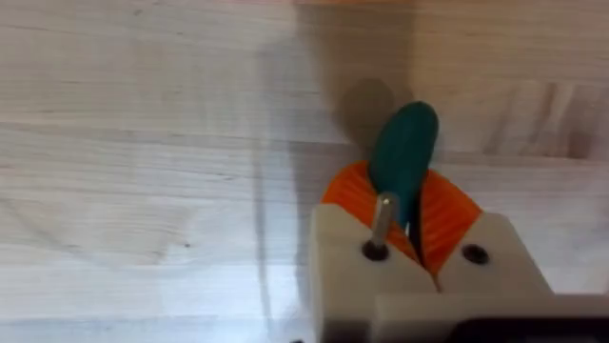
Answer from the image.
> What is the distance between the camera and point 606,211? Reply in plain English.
The distance between the lens and point 606,211 is 9.3 inches.
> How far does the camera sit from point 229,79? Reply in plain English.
The picture puts point 229,79 at a depth of 7.1 inches.
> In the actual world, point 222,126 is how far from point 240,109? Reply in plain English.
Taking depth into account, point 222,126 and point 240,109 are 0.5 inches apart.
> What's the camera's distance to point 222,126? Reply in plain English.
The distance from the camera to point 222,126 is 7.5 inches.
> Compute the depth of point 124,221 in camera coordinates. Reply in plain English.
Point 124,221 appears at a camera distance of 8.0 inches.
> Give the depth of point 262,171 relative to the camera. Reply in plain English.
Seen from the camera, point 262,171 lies at a depth of 7.9 inches.
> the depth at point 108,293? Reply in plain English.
From the viewpoint of this photo, point 108,293 is 8.5 inches away.
